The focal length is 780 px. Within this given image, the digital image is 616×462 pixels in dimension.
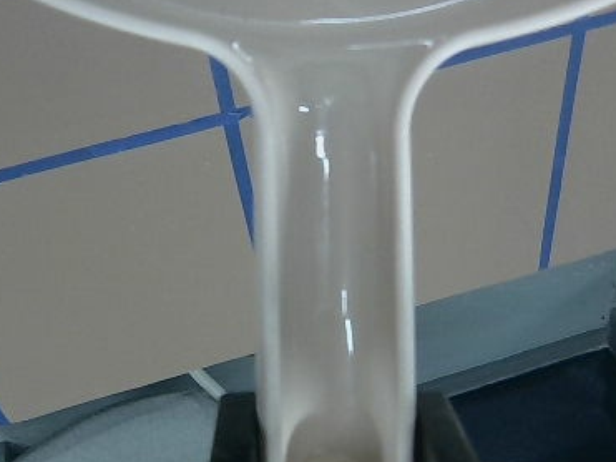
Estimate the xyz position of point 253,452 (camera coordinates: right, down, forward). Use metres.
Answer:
(-0.009, 0.037, 0.128)

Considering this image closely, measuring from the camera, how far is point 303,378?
0.15 meters

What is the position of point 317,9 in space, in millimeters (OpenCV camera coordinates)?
(3, -59, 209)

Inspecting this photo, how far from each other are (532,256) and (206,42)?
54.9 cm

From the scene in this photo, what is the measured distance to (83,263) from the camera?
1.742 ft

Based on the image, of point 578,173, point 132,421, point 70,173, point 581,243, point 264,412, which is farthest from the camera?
point 132,421

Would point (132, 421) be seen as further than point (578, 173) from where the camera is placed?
Yes

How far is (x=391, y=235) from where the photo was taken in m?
0.15

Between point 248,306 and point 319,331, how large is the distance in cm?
46.2

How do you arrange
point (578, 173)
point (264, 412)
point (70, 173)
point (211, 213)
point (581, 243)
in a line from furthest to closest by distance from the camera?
1. point (581, 243)
2. point (578, 173)
3. point (211, 213)
4. point (70, 173)
5. point (264, 412)

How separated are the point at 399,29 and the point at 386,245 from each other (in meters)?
0.06

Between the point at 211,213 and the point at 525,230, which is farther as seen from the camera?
the point at 525,230

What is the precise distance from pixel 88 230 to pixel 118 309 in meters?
0.08

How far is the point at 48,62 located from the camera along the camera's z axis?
1.402 feet

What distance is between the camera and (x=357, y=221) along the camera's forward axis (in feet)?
0.50

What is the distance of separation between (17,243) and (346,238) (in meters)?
0.40

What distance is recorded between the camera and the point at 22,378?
1.940 ft

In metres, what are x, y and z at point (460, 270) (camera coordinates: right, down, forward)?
(0.126, 0.032, 0.649)

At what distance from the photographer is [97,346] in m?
0.59

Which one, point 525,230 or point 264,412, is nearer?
point 264,412

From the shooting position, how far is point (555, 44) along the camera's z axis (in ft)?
1.70

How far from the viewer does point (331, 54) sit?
0.522 feet

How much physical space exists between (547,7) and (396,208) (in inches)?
2.33
